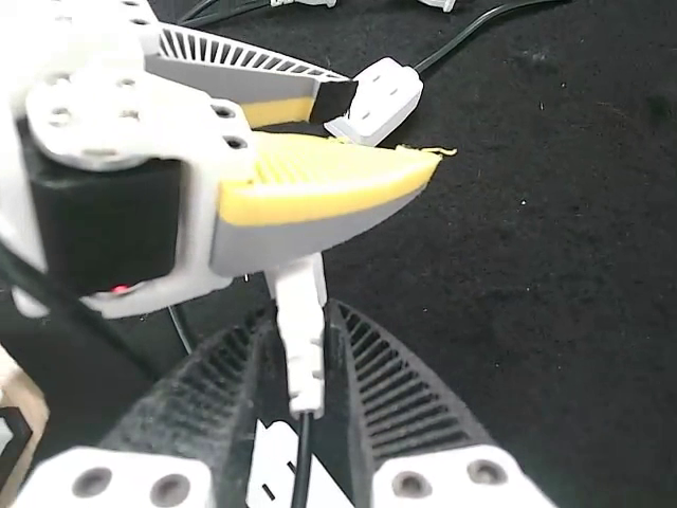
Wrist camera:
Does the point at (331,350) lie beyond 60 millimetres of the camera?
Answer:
Yes.
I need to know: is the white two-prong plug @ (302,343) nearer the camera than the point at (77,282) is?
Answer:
No.
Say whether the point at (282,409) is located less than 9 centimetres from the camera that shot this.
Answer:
No.
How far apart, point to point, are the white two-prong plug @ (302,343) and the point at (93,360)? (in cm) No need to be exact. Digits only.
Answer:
14
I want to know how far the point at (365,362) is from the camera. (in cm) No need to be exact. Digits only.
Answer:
10
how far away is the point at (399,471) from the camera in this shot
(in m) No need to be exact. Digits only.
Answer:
0.07
